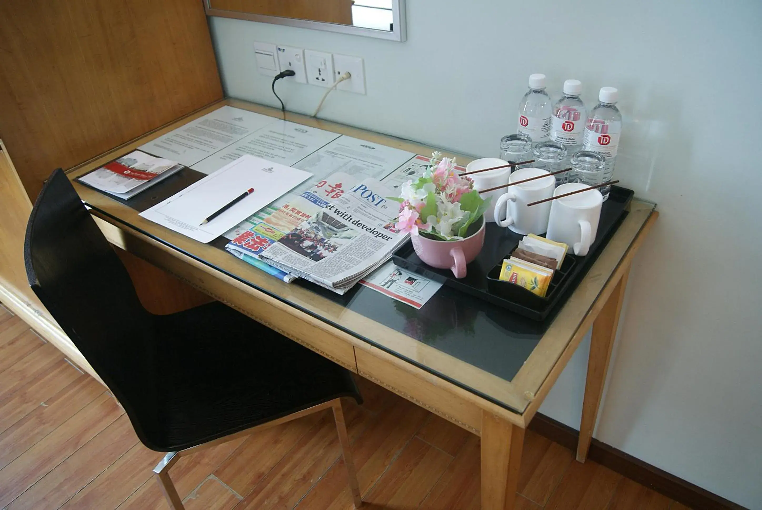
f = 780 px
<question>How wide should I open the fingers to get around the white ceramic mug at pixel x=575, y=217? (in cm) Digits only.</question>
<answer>6.9</answer>
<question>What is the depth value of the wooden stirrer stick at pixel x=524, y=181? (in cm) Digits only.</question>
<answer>111.0</answer>
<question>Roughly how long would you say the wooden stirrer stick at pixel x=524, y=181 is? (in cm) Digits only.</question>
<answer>13.6</answer>
